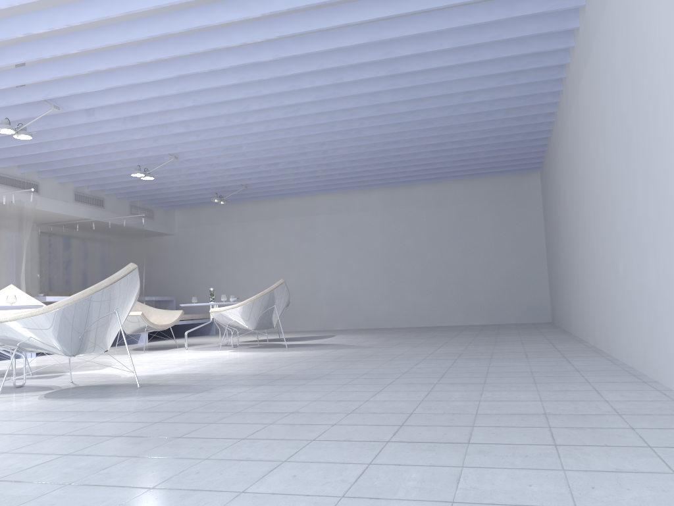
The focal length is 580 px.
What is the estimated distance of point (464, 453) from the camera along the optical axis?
5.46 ft

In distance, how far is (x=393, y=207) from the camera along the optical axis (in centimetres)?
1055

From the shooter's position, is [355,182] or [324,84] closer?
[324,84]

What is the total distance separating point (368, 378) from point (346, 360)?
1.18 m

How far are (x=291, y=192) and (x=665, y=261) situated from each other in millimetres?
8495

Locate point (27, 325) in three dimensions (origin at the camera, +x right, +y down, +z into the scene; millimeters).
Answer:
(-1728, 402, 3257)

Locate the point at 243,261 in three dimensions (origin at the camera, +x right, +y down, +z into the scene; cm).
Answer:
(-182, 16, 1131)

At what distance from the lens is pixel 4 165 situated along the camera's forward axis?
7.66 m

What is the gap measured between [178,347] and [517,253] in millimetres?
5768

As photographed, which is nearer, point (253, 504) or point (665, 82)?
point (253, 504)

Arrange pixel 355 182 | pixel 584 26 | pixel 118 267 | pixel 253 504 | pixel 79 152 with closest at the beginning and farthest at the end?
pixel 253 504 → pixel 584 26 → pixel 79 152 → pixel 118 267 → pixel 355 182

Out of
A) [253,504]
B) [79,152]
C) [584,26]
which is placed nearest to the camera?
[253,504]

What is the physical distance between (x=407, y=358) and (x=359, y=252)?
6127 millimetres

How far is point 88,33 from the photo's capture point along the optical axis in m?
4.41

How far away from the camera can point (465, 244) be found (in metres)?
10.1

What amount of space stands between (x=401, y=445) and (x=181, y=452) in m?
0.69

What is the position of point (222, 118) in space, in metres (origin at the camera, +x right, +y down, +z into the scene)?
(-1.26, -1.48, 6.41)

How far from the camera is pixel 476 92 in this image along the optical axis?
6001 mm

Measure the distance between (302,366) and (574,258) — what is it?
124 inches

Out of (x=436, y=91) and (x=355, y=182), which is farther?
(x=355, y=182)

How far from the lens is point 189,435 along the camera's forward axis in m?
2.09

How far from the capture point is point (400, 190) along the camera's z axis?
10.5m

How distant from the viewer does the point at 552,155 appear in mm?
7370
